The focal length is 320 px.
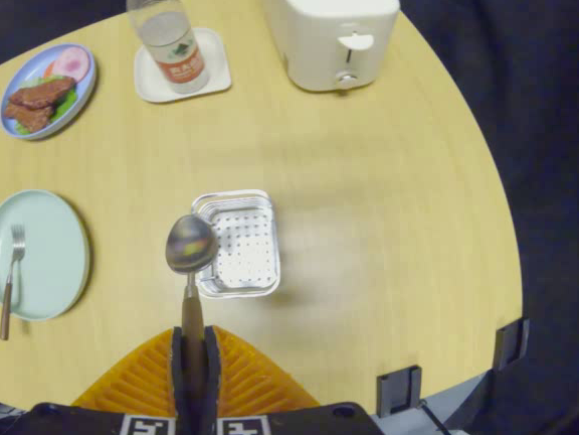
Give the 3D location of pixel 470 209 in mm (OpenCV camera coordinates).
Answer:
(250, -4, 386)

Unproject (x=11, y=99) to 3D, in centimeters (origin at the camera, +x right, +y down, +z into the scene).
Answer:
(-45.3, -22.5, 35.6)

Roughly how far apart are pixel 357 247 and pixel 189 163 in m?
0.237

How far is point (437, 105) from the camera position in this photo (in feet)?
1.370

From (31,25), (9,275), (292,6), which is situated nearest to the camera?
(292,6)

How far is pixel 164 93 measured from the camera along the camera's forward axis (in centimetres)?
40.0

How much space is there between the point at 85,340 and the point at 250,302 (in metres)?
0.230

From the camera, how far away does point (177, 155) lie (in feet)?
1.281

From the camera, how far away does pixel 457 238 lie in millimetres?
377

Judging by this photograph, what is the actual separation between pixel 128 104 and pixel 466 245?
0.524 meters

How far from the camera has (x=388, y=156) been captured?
39.9 centimetres

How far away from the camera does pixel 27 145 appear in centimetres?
38.5

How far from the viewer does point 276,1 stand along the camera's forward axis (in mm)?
296

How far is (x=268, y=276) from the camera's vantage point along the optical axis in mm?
349

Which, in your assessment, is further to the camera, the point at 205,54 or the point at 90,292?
the point at 205,54

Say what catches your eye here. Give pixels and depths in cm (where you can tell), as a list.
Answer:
- toaster (327, 14): 25.6 cm
- wire cutlery holder (237, 242)
- plate (50, 262): 34.9 cm
- fork (11, 277): 32.3 cm
- worktop (352, 242): 37.3 cm
- spoon (191, 262)

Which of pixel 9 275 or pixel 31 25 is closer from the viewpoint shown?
pixel 9 275

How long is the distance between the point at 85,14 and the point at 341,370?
0.866 meters
